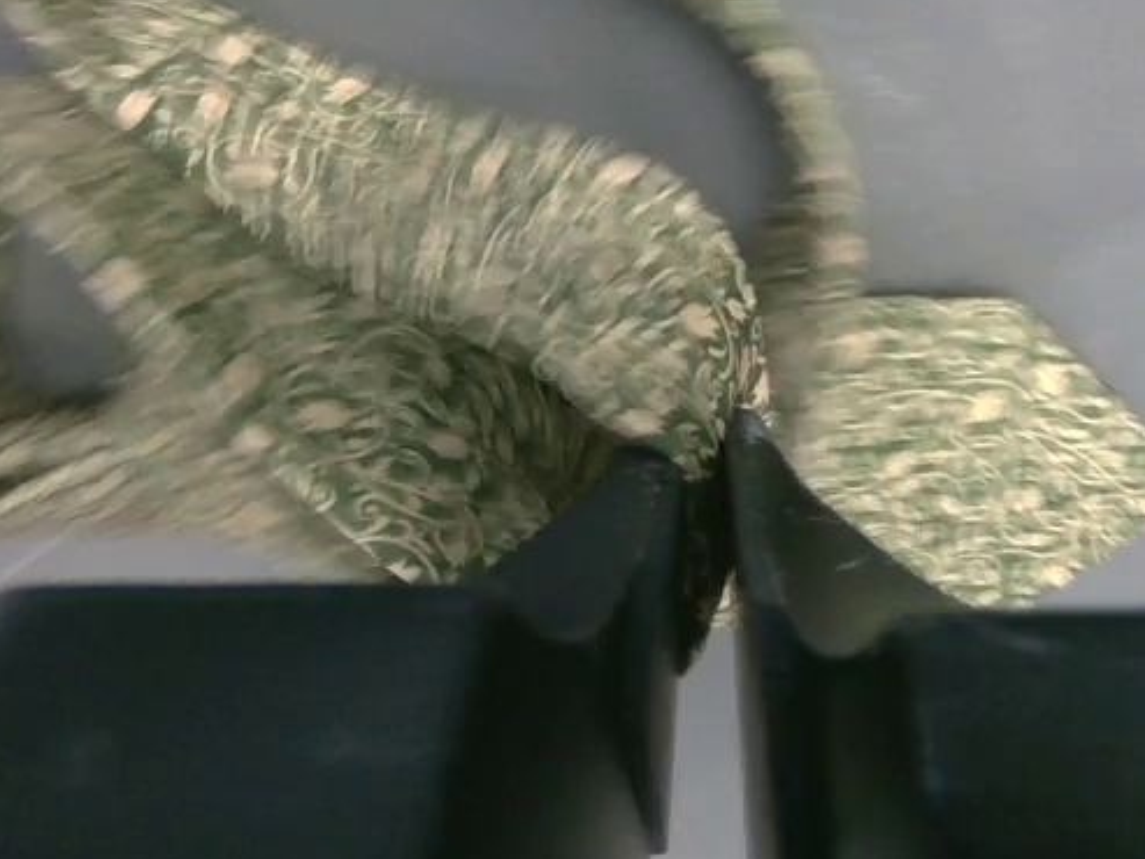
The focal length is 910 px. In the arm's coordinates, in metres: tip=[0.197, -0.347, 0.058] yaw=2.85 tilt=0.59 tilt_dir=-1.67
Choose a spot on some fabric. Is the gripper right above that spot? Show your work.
Fabric: pixel (400, 305)
Spot straight below the gripper: (705, 433)
Gap right in the picture ≈ -0.056 m
Gap up in the picture ≈ 0.018 m
Picture right, in the arm's axes = (cos(yaw), sin(yaw)) = (cos(2.85), sin(2.85)) = (-0.958, 0.287)
Picture up, in the arm's axes = (-sin(yaw), cos(yaw)) = (-0.287, -0.958)
Move = gap right × picture right + gap up × picture up = -0.056 × (-0.958, 0.287) + 0.018 × (-0.287, -0.958) = (0.048, -0.033) m
Target = tip + move = (0.197, -0.347) + (0.048, -0.033) = (0.245, -0.380) m
Distance to move = √(0.048² + (-0.033)²) = 0.058 m
Lined up (within 0.02 m)? 0.058 ≥ 0.02, so no
